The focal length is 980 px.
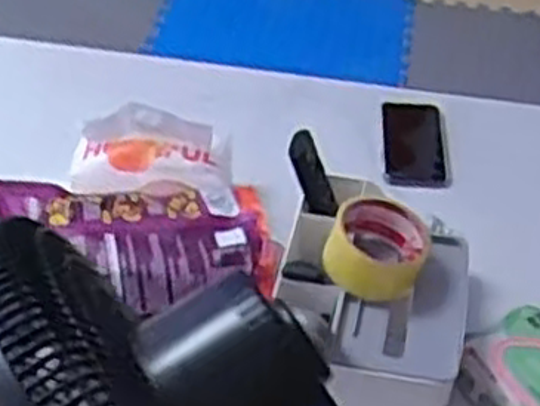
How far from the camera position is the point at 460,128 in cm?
144.6

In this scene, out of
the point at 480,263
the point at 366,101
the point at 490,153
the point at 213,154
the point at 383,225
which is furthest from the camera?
the point at 480,263

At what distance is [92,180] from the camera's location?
1.103m

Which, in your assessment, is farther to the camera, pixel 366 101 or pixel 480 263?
pixel 480 263

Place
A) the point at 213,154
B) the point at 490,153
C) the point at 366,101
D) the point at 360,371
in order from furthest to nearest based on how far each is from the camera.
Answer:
the point at 490,153
the point at 366,101
the point at 213,154
the point at 360,371

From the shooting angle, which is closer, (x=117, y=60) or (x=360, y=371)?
(x=360, y=371)

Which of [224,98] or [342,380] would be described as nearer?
[342,380]

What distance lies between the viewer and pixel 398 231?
926mm

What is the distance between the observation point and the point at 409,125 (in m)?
1.391

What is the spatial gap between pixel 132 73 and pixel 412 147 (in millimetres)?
425

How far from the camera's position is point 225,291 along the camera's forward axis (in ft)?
1.787

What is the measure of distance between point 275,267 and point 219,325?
428 mm

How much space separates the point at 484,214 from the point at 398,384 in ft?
2.952

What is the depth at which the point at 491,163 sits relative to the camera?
5.061 ft

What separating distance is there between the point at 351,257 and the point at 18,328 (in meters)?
0.469

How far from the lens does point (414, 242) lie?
0.921 m

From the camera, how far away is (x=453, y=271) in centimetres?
92.6

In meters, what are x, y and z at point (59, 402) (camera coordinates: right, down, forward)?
(-0.088, 0.084, 0.422)

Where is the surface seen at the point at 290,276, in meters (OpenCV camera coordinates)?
(0.019, 0.066, 0.891)

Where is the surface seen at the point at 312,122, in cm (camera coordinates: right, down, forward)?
(6.1, -11.3, 138.4)

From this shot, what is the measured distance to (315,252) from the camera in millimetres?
922

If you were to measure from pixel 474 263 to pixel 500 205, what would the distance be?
0.542 feet

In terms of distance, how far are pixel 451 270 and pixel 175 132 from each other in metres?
0.341
